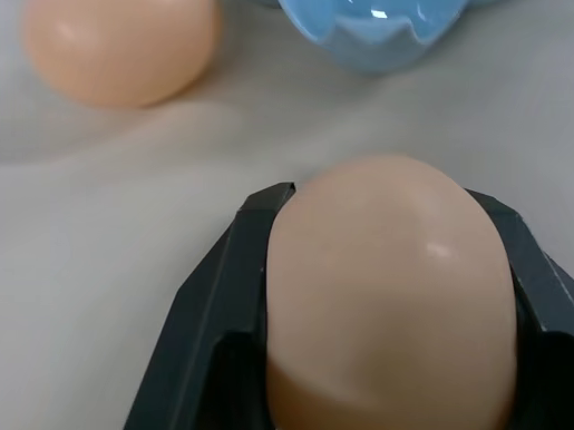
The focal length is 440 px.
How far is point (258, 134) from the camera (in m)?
0.11
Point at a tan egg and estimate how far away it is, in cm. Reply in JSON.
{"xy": [391, 286], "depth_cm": 6.1}
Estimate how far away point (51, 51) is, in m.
0.10
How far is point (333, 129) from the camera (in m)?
0.11
